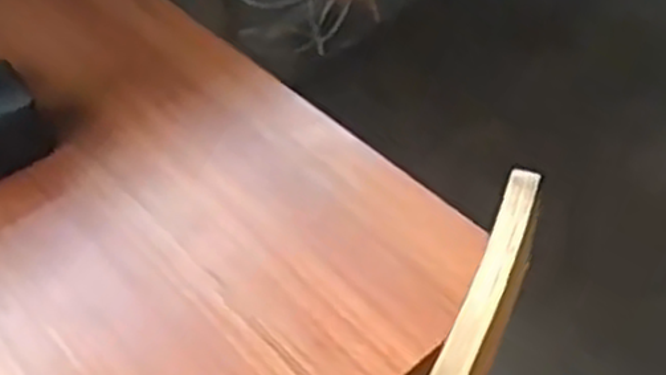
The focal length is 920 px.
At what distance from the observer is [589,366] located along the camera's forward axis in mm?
1619

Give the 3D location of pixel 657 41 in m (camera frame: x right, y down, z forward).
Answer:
(0.829, -0.372, 2.306)

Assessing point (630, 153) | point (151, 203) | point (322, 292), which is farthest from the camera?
point (630, 153)

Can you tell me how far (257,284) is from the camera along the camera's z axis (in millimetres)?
1003

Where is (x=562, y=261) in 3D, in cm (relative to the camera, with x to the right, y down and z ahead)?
(43.2, 14.0, 172.6)

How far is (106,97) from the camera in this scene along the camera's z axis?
118.8 centimetres

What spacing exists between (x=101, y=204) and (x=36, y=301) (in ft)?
0.456

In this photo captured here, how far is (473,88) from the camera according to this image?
103.18 inches

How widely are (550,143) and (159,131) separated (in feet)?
4.780

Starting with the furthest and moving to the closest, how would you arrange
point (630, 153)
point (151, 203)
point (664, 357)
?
point (630, 153) → point (664, 357) → point (151, 203)

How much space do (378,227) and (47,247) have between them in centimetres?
38.0

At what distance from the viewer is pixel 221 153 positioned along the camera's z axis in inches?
44.32

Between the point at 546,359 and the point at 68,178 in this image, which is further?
the point at 546,359

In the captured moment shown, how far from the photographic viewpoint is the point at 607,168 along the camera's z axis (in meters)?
2.320

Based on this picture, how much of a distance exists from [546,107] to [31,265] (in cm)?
168.1

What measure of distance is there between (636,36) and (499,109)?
411mm

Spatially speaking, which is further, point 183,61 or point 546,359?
point 546,359

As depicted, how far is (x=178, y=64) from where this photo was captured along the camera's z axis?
3.908 ft

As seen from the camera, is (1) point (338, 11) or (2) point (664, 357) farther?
(1) point (338, 11)

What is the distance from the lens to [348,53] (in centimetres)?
251.2

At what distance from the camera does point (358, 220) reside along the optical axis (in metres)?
1.059

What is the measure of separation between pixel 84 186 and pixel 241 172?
19.3cm

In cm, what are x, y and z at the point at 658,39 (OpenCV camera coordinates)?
(83.2, -37.8, 230.3)
